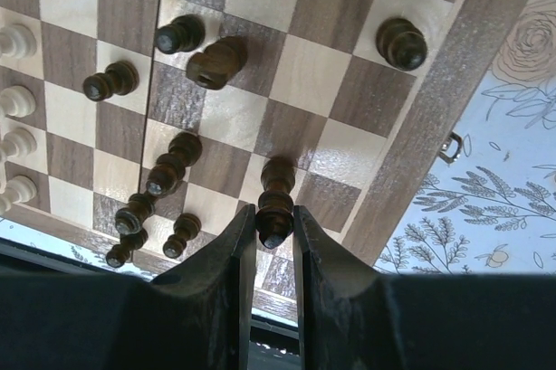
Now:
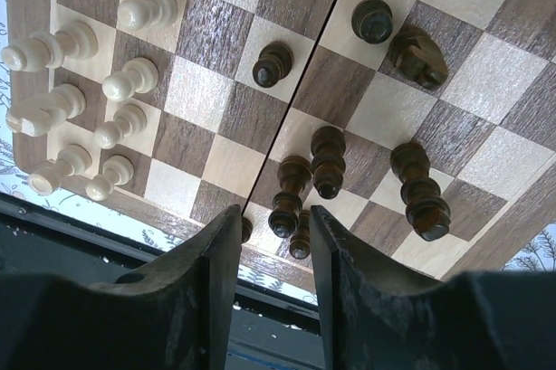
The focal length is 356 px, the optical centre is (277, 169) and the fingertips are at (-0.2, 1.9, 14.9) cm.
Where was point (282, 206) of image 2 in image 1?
[130, 207]
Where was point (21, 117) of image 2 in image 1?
out of view
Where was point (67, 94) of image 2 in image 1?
out of view
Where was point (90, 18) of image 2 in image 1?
out of view
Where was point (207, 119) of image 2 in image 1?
[85, 136]
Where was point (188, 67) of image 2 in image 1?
[57, 90]
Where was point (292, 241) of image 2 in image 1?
[166, 241]
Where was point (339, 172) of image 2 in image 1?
[170, 172]
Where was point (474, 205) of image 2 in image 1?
[332, 196]
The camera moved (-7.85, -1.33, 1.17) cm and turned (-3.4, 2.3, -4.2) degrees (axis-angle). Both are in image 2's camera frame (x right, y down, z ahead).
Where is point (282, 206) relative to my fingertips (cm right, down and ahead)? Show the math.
Same point in image 1: (130, 207)
Lens distortion: small
Without the rotation = (130, 207) rotated by (3.4, -2.3, 4.2) degrees = (112, 175)
Parallax in x = 112 - 282 = -170 px
Pixels from centre = 112 - 277 = -165 px
Depth = (focal length · move right - pixels from centre · move ahead) / parallax = (356 · (-7.85) - (-165) · 1.17) / (-170) = (-2794.6 - (-193.05)) / (-170) = -2601.55 / (-170) = 15.3 cm
Right of the camera = (x - centre x) · depth / focal length = (282 - 277) · 15.3 / 356 = 0.2 cm
Down from the camera = (y - centre y) · depth / focal length = (206 - 169) · 15.3 / 356 = 1.6 cm
Offset = (right, down, depth) - fingertips = (0.2, 1.6, 15.3) - (-0.2, 1.9, 14.9) = (0.4, -0.3, 0.4) cm
Is that point where the fingertips would close? maybe
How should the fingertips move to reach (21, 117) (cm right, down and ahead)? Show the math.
Same point in image 1: out of view, so can't triangulate
Depth ≈ 15.4 cm
Right of the camera = (x - centre x) · depth / focal length = (21 - 277) · 15.4 / 356 = -11.1 cm
Down from the camera = (y - centre y) · depth / focal length = (117 - 169) · 15.4 / 356 = -2.2 cm
Offset = (right, down, depth) - fingertips = (-11.1, -2.2, 15.4) - (-0.2, 1.9, 14.9) = (-10.9, -4.1, 0.5) cm
Is that point where the fingertips would close? no
